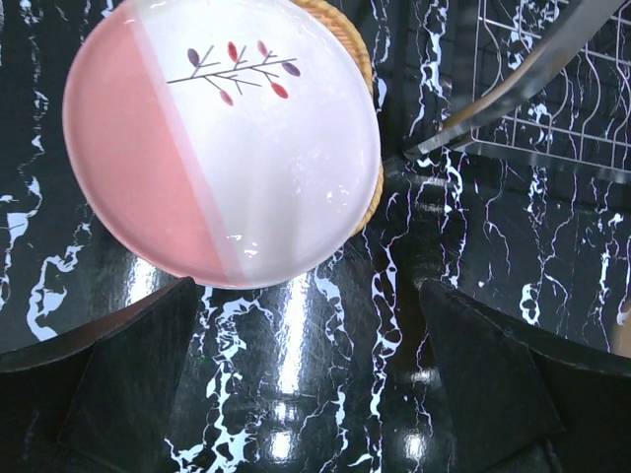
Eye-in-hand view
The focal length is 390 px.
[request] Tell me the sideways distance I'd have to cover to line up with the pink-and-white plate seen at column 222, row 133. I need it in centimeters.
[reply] 6.3 centimetres to the left
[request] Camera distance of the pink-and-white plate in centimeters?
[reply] roughly 25.8 centimetres
